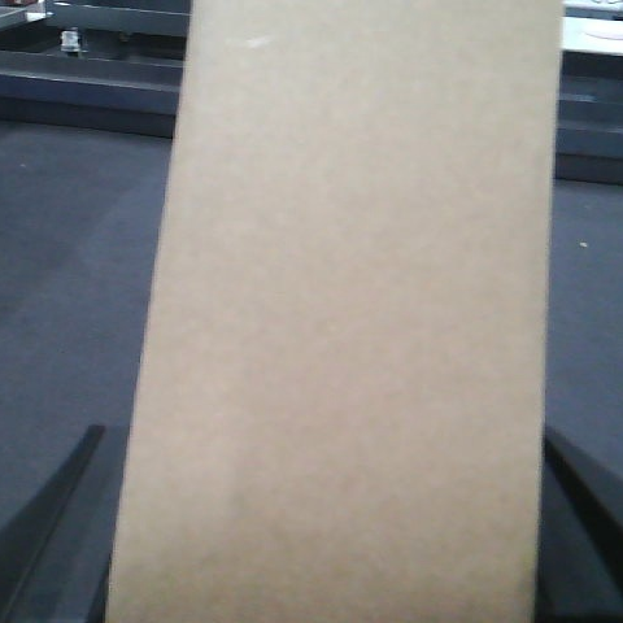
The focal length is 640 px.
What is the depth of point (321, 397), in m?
0.081
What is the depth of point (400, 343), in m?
0.081
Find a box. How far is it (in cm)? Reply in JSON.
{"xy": [347, 336], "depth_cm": 8.2}
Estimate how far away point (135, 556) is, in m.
0.080
